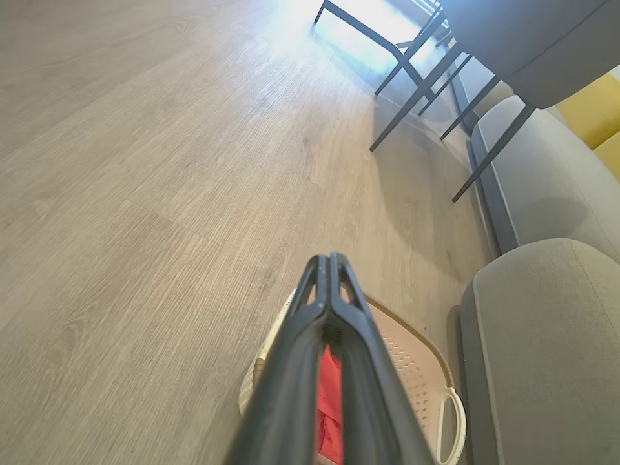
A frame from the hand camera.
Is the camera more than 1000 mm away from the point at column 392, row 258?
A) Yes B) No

B

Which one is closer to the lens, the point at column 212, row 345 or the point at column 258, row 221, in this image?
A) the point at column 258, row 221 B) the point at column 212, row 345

B

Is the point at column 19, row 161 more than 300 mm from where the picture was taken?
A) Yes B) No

A

